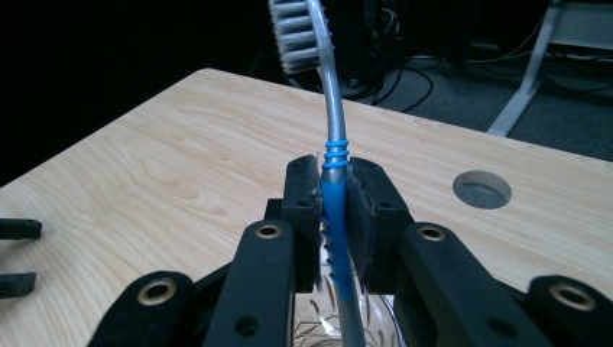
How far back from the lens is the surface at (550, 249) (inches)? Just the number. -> 9.5
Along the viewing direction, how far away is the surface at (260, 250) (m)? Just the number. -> 0.066
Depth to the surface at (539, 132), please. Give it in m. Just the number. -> 1.240
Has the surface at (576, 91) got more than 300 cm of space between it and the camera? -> No
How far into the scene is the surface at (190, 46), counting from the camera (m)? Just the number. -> 1.024
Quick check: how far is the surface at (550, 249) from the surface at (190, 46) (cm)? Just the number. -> 107.6
